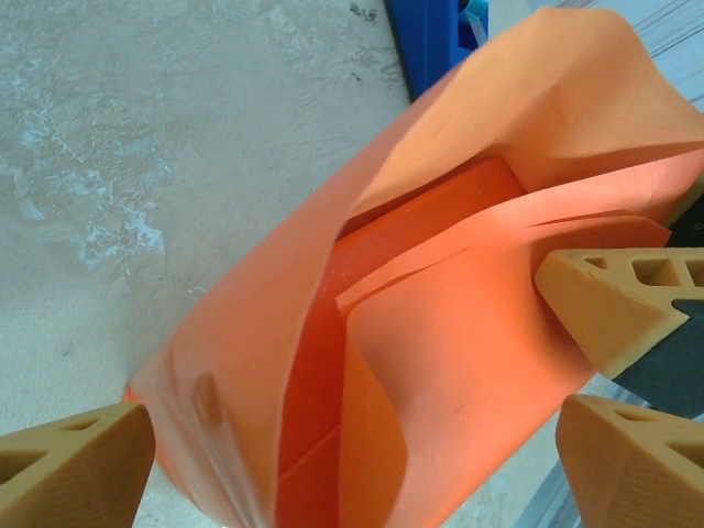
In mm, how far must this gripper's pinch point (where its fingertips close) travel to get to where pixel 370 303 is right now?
34

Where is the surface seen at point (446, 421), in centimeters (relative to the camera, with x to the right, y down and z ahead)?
(2.7, 4.4, 11.8)

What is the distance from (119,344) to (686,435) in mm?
224

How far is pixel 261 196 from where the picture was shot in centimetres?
27.9

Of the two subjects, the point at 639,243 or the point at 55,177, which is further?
the point at 55,177

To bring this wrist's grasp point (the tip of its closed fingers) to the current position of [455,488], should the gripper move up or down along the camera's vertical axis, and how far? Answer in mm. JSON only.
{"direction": "down", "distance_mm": 29}

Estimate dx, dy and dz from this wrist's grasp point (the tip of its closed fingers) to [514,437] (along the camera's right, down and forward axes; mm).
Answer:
(50, 19, 35)

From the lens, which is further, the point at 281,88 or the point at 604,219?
the point at 281,88

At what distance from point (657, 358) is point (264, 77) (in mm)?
283

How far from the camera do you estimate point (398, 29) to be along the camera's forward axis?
1.265ft

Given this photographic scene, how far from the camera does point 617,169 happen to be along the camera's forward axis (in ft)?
0.44

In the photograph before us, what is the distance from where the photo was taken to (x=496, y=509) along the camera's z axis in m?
0.32

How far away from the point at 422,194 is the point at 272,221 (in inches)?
6.03

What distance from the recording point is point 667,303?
0.365 feet

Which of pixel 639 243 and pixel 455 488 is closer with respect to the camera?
pixel 455 488

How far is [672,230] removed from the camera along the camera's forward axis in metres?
0.16

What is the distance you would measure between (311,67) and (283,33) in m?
0.03

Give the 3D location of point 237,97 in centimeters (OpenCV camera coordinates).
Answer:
(-7.4, -11.0, 28.7)

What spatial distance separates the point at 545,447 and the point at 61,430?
15.30 inches

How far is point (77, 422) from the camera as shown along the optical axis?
0.267 feet

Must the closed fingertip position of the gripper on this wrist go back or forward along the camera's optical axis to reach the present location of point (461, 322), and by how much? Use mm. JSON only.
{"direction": "forward", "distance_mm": 33}

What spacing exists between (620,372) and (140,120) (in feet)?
0.86

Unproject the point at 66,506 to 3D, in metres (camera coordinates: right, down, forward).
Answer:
(-0.045, 0.040, 0.068)

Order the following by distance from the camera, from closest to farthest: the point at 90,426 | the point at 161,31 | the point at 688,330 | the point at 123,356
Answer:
1. the point at 90,426
2. the point at 688,330
3. the point at 123,356
4. the point at 161,31

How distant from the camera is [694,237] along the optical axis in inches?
6.38

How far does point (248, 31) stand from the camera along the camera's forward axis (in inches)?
12.03

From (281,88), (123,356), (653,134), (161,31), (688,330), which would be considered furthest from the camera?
(281,88)
